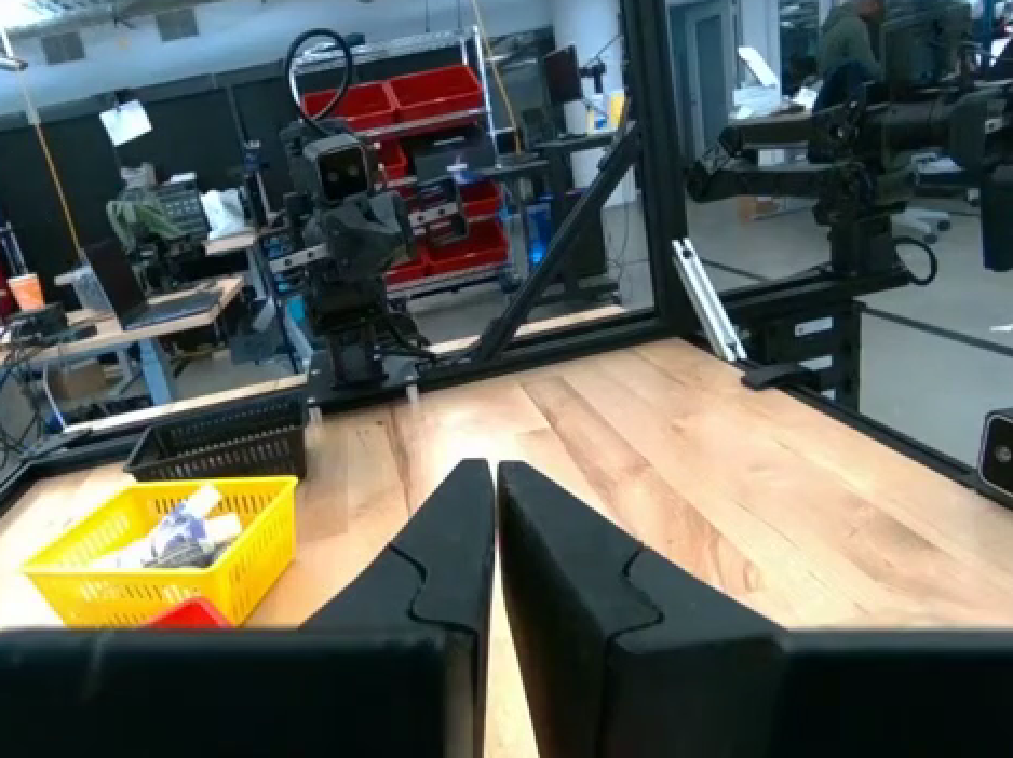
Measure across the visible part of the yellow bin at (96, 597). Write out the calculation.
Physical span ≈ 16.5 cm
Edge pixels: (39, 551), (294, 551)
Span in the image = 294 - 39 = 255 px
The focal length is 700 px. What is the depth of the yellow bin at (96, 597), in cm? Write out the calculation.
Distance = focal length · physical span / span in the image = 700 · 16.5 / 255 = 45.3 cm
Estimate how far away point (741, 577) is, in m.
0.382
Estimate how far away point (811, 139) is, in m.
0.823
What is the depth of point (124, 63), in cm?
405.1
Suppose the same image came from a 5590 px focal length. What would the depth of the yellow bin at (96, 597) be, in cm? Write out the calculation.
Distance = focal length · physical span / span in the image = 5590 · 16.5 / 255 = 361.7 cm
